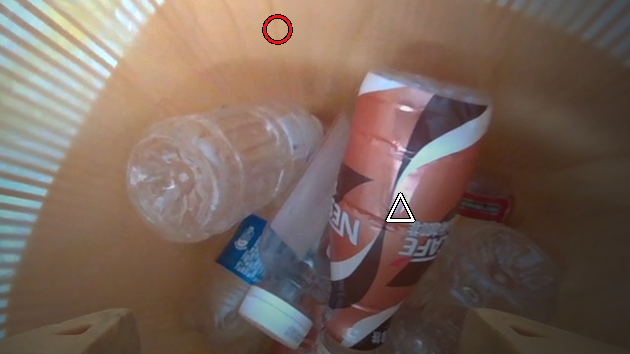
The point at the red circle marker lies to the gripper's left.
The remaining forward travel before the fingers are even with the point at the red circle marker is 165 millimeters.
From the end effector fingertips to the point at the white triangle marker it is 107 millimeters.
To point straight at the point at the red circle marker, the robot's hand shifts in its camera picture up.
